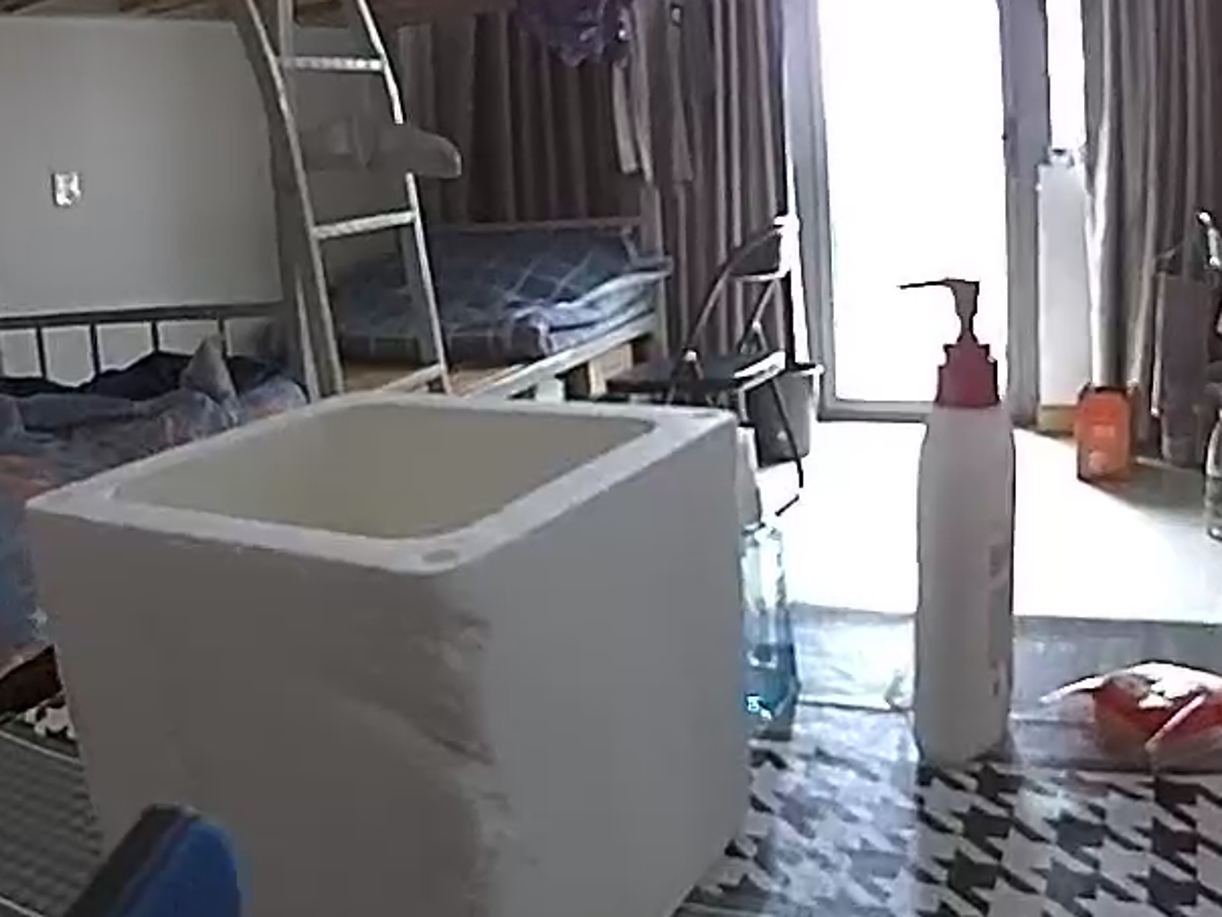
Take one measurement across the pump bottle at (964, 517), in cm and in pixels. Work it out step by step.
Actual size: about 19.9 cm
Edges: (959, 766), (970, 283)
Size in the image = sqrt((970 - 959)^2 + (766 - 283)^2) = 483 px
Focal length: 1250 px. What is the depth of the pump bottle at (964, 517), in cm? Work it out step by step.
Depth = focal length * actual size / size in the image = 1250 * 19.9 / 483 = 51.5 cm
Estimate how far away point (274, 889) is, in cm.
34.5
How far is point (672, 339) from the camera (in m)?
4.082
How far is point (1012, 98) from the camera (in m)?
3.889
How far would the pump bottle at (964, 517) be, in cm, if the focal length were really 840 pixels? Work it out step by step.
Depth = focal length * actual size / size in the image = 840 * 19.9 / 483 = 34.6 cm
